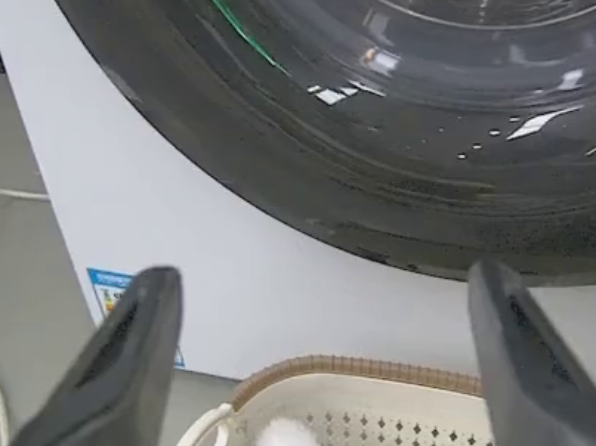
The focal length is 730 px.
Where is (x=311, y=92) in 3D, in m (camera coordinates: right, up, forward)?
(0.007, 0.074, 0.414)

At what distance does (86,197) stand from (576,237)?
13.91 inches

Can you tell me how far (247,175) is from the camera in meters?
0.441

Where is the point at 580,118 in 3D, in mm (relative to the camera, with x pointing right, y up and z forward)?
(146, 54, 367)

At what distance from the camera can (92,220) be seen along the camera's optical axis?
0.567m

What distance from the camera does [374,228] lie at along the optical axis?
431 mm

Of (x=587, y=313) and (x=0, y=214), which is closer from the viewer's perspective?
(x=587, y=313)

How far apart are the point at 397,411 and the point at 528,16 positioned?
0.273 metres

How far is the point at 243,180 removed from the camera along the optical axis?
44.5cm

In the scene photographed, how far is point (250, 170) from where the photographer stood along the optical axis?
0.438 m

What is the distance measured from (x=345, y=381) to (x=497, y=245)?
0.507 feet

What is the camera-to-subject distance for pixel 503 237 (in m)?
0.400

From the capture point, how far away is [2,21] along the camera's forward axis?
1.556 feet

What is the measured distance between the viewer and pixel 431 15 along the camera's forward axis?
425mm

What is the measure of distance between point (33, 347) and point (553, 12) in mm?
585

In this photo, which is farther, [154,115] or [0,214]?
[0,214]

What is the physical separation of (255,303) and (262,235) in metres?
0.073

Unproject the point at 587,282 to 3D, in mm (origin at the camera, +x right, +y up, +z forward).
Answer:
(166, -35, 403)

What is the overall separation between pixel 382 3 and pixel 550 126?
5.01 inches

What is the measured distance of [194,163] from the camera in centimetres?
45.2
